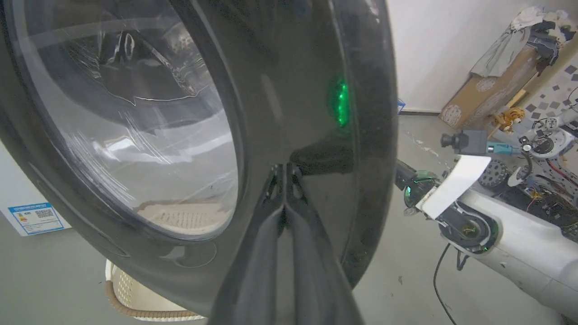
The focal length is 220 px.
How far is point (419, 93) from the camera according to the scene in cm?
213.9

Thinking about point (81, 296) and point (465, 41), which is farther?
point (465, 41)

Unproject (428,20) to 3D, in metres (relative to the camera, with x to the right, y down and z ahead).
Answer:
(1.050, -1.012, 1.566)

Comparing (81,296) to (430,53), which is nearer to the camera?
(81,296)

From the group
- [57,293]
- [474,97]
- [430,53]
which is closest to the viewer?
[57,293]

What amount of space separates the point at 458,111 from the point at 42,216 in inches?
123.55

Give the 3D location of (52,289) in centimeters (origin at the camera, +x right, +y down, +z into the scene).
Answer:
(-48.9, 27.7, 42.8)

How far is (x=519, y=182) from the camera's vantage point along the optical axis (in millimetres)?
1386

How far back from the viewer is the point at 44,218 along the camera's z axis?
48.7 centimetres

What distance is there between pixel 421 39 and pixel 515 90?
1.422 m

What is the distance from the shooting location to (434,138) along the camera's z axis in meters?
2.012

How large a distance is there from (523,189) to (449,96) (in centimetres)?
131.4

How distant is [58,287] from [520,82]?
346.6 centimetres

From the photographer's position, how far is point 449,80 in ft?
7.047

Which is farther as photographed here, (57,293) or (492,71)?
(492,71)

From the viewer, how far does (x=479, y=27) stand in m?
1.775

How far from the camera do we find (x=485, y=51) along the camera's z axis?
201.3 centimetres

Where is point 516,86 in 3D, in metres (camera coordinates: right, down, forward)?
(2.359, -0.727, 2.113)

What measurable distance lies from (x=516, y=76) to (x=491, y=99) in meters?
0.283

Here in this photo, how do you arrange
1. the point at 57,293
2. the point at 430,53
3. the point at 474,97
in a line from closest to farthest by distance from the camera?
the point at 57,293 < the point at 430,53 < the point at 474,97

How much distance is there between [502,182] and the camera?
1.440 metres

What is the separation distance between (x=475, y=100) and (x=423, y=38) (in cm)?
109.7

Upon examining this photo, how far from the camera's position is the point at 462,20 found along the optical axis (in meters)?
1.662
